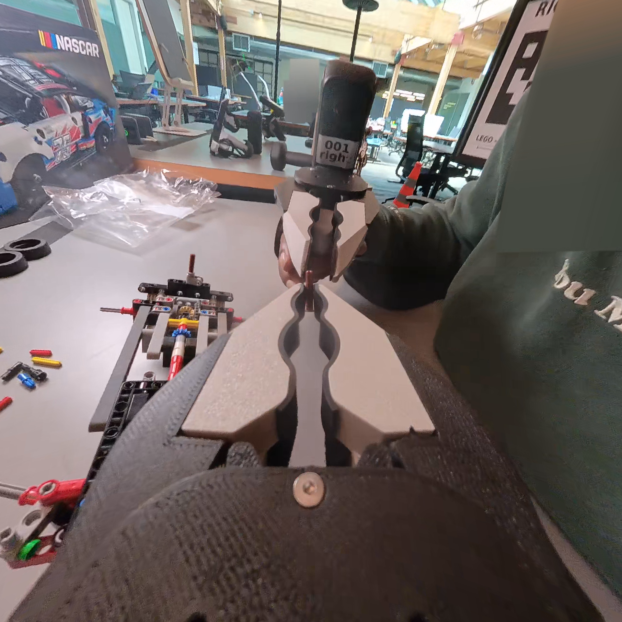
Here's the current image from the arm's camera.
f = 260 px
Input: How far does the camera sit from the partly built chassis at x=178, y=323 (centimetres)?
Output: ~22.7 centimetres
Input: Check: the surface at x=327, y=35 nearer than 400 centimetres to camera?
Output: no
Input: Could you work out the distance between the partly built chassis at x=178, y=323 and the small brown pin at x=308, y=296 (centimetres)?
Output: ~15.2 centimetres
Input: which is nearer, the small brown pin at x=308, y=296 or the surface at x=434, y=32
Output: the small brown pin at x=308, y=296
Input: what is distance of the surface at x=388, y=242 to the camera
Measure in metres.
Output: ~0.386 metres
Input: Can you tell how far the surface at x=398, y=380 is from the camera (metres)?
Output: ~0.078 metres
